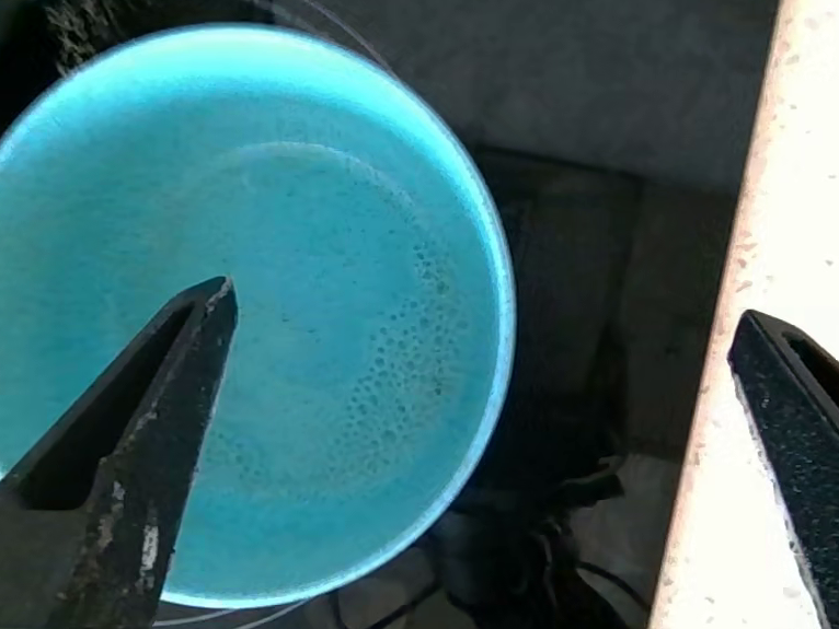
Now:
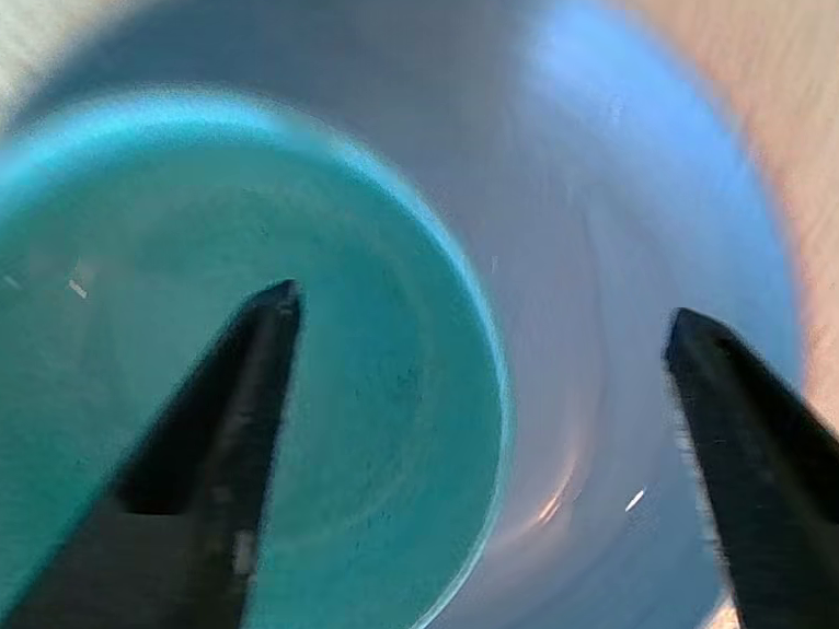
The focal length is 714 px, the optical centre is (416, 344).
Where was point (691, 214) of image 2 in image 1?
out of view
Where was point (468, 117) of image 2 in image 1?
out of view
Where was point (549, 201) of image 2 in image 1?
out of view
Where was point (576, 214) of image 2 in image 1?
out of view
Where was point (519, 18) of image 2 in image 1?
out of view
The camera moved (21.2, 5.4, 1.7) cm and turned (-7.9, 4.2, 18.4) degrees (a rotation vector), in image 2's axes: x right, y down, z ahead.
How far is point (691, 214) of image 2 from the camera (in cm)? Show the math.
Match in image 1: out of view, so can't triangulate
Depth by eye ≈ 18.3 cm
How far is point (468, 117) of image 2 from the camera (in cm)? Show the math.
Match in image 1: out of view, so can't triangulate
Depth by eye ≈ 17.9 cm
